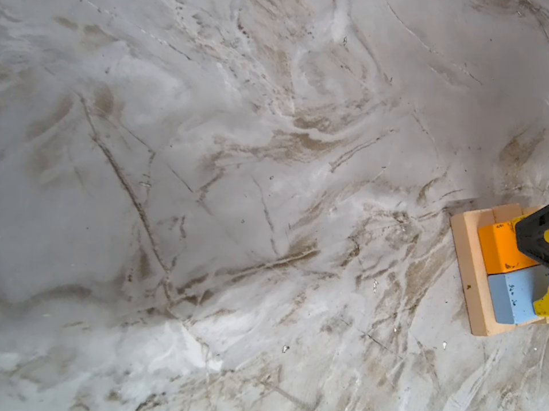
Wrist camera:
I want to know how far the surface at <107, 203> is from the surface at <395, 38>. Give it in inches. Around 8.1in
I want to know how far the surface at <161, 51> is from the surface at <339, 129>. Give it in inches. Around 4.1in
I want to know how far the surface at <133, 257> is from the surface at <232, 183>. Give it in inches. Around 2.4in
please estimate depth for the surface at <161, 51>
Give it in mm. Around 231mm
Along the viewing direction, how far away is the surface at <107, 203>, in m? Around 0.206m
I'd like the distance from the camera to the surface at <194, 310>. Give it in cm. Around 20.1cm
